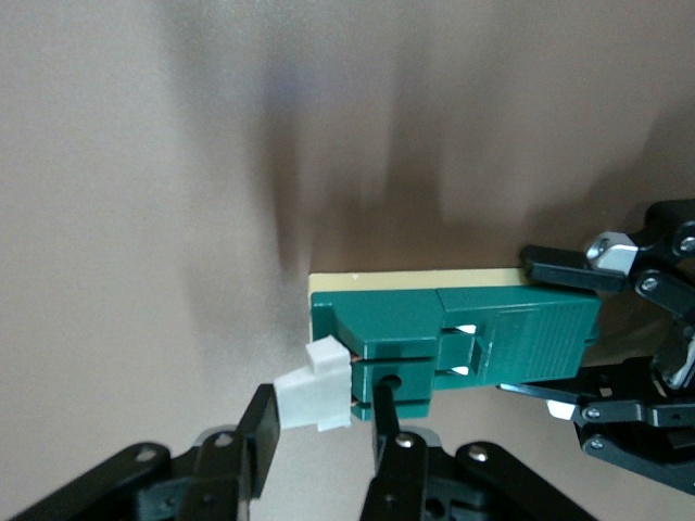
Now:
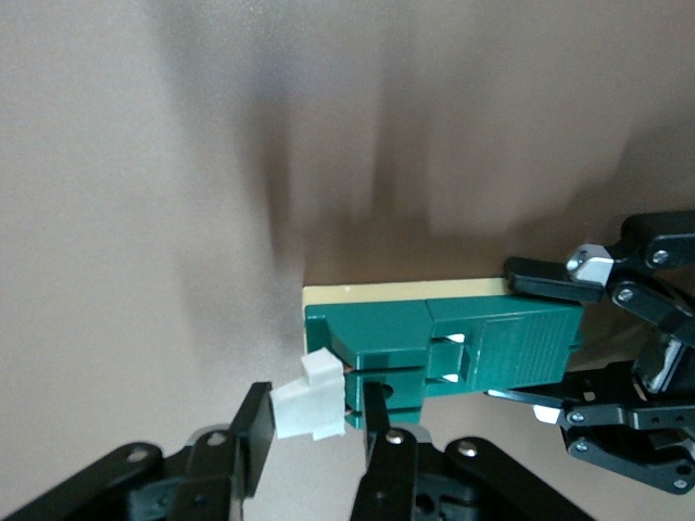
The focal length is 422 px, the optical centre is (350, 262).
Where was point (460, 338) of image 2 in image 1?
[472, 329]
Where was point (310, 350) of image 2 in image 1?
[315, 337]
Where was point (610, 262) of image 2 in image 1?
[634, 249]
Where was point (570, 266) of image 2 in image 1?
[590, 254]
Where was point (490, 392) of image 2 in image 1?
[502, 386]
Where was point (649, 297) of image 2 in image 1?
[675, 287]
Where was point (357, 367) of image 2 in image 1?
[365, 356]
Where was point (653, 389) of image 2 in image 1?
[674, 385]
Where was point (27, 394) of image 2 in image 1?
[30, 381]
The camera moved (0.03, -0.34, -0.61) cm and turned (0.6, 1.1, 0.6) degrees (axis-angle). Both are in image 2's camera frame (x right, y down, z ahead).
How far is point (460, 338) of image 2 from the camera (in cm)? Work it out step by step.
In image 1: (472, 329)
Lens distortion: small
Without the rotation = (472, 329) rotated by (-0.6, -1.1, -0.6) degrees = (464, 332)
Shift in y = 332 − 338 = -6 px, too small to triangulate
Depth ≈ 17.8 cm
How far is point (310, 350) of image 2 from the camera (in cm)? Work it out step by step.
In image 1: (315, 337)
Lens distortion: small
Without the rotation = (315, 337) rotated by (-0.6, -1.1, -0.6) degrees = (308, 342)
Shift in y = 342 − 350 = -8 px, too small to triangulate
Depth ≈ 17.6 cm
